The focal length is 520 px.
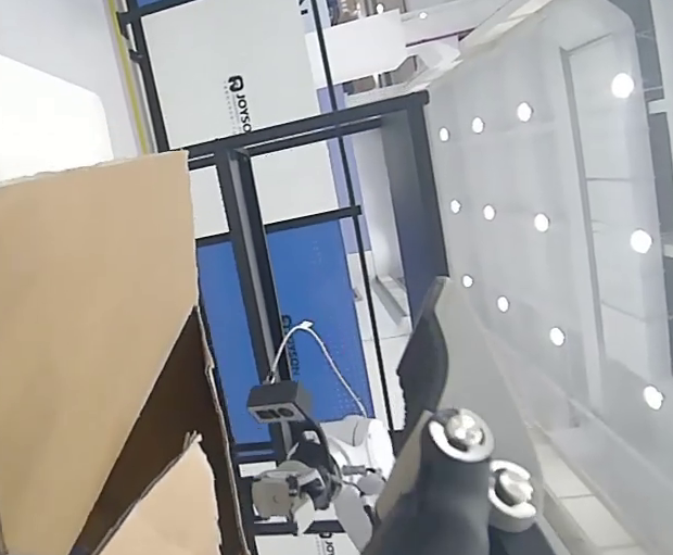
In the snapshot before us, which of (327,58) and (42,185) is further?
(327,58)

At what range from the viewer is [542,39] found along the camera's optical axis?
17.681ft

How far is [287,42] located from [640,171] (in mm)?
3383

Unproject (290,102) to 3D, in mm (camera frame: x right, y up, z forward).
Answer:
(-250, 1001, 3006)

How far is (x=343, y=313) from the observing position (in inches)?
129.48

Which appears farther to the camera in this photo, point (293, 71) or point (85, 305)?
point (293, 71)

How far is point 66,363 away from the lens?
150 millimetres

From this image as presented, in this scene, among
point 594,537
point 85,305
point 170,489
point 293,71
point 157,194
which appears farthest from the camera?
point 594,537

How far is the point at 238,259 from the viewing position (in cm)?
97.0

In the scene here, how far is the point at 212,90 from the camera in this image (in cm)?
294.1

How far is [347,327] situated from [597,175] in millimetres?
3156

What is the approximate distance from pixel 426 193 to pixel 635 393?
5.199 metres

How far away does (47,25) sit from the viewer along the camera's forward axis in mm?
1887

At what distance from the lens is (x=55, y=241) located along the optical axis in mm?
144

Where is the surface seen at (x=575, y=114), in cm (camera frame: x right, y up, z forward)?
(210.4, 146.8, 532.2)

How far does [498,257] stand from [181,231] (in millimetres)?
6486

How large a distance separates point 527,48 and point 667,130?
4.883 feet

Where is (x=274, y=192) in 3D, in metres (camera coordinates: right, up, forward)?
(-0.359, 0.502, 3.114)

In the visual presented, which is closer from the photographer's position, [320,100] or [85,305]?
[85,305]

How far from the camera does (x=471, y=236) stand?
22.698 ft

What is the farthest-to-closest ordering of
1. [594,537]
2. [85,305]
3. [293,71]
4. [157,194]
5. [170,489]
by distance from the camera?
[594,537] > [293,71] > [157,194] > [170,489] > [85,305]

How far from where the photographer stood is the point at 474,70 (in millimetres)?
6172

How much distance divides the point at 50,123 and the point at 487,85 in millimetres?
6220
